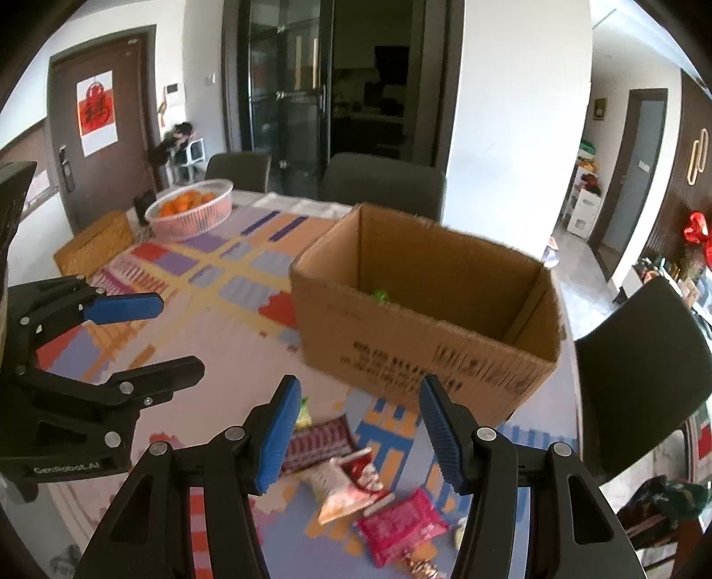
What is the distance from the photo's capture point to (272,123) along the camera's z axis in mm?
1495

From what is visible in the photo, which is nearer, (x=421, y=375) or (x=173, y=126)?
(x=421, y=375)

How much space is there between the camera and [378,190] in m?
0.725

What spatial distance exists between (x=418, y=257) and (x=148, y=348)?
0.411 m

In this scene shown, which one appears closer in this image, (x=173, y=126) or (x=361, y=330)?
(x=361, y=330)

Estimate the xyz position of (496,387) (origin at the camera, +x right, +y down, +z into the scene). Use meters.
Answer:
(0.109, 0.064, 0.193)

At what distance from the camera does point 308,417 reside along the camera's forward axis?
10.65 inches

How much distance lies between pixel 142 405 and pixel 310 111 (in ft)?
5.791

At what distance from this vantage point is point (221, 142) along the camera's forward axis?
5.198ft

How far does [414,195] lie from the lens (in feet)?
2.280

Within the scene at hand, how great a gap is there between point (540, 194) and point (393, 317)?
1284mm

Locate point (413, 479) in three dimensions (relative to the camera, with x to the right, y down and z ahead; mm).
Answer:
(54, 172, 232)

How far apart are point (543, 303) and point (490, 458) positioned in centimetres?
22.6

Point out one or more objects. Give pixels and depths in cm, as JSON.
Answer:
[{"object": "white-and-red packet", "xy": [346, 483], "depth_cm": 20.4}, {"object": "pink packet", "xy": [403, 525], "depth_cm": 18.3}, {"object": "striped packet", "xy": [318, 440], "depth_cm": 25.2}]

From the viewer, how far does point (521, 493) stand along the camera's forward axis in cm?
20.7

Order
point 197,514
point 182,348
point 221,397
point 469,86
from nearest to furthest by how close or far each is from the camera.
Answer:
point 197,514 → point 221,397 → point 182,348 → point 469,86

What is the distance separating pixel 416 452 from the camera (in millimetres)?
254

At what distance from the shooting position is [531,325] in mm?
248
